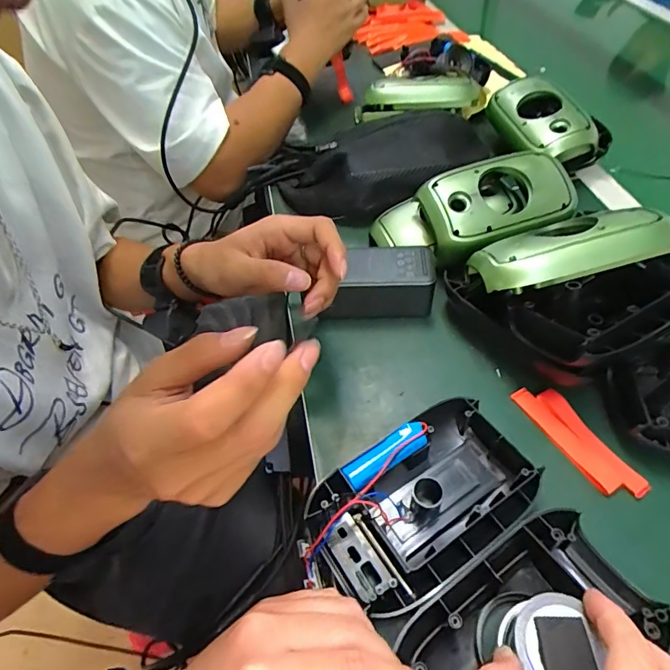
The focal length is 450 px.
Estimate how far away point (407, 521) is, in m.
0.296
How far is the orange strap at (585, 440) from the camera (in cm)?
36.1
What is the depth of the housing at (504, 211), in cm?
46.4
